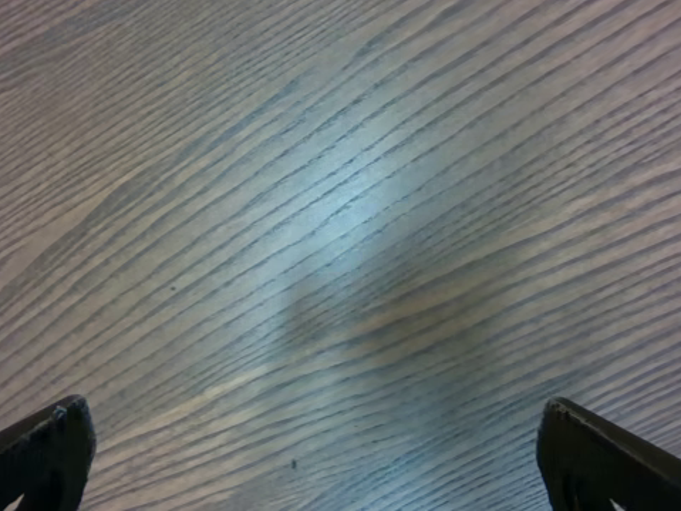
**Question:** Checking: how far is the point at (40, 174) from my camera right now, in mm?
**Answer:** roughly 245 millimeters

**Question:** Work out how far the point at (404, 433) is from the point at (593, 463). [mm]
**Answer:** roughly 162 millimeters

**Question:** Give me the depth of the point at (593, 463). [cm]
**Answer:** roughly 8.0 centimeters

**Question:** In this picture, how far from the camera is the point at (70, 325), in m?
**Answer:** roughly 0.246 meters

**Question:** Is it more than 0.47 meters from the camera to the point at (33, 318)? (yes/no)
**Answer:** no

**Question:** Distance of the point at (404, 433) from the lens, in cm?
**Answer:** roughly 23.2 centimeters

